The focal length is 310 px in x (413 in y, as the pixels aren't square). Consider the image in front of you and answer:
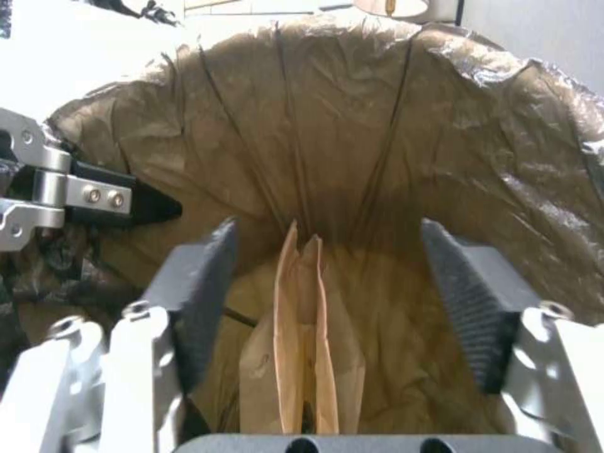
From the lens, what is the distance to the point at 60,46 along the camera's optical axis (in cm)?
58.7

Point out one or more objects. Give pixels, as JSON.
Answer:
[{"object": "crumpled brown paper bag", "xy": [302, 352]}]

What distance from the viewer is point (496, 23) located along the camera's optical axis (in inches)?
46.93

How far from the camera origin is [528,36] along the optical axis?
3.717 ft

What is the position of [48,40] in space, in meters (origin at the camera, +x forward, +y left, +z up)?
(0.574, 0.479, 0.264)

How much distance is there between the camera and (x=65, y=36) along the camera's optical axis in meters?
0.591

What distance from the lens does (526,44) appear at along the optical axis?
44.90 inches

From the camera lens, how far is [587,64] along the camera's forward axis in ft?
3.417

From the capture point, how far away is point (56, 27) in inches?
22.89

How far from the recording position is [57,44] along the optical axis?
1.913 ft

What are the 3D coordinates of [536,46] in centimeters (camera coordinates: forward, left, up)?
(112.2, -86.8, 50.0)
